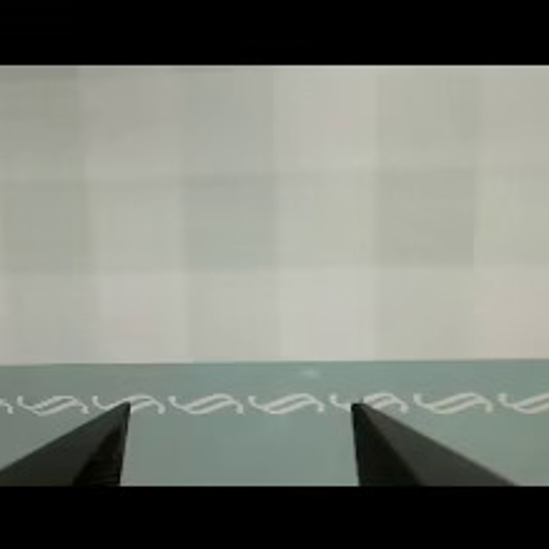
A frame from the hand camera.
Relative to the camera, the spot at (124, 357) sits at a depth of 27.3 cm.
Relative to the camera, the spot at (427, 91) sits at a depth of 25.9 cm.
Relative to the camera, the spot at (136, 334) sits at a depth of 27.1 cm.
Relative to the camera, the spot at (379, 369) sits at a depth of 27.2 cm.
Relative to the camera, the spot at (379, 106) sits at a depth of 26.0 cm.
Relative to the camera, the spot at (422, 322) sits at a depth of 26.9 cm.
